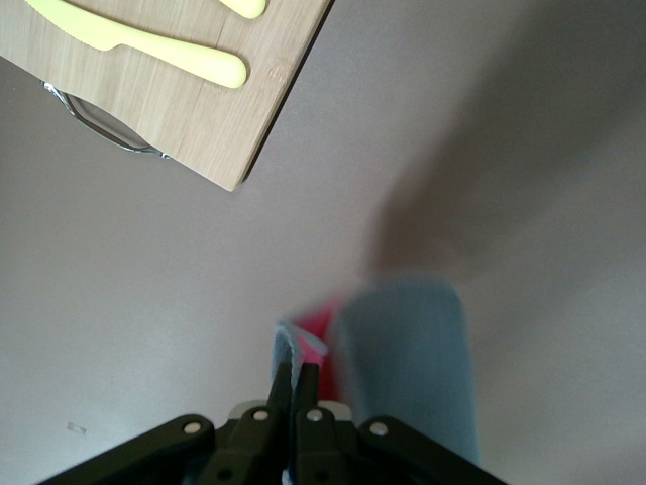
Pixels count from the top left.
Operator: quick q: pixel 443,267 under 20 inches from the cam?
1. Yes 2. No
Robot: 1
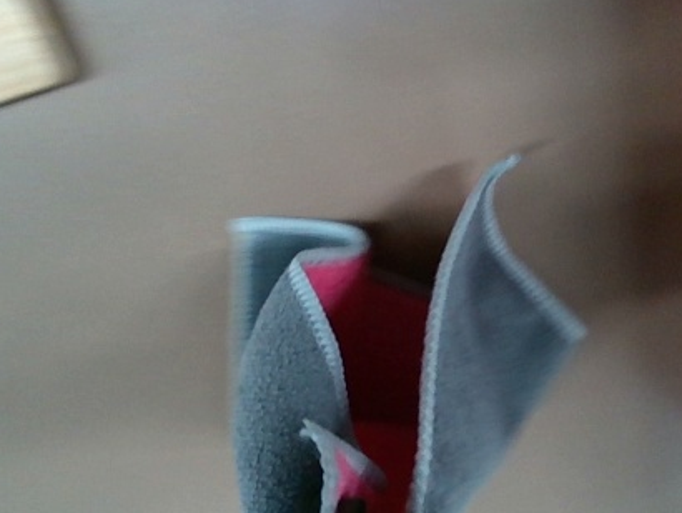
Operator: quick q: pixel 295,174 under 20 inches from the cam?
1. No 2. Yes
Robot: 2
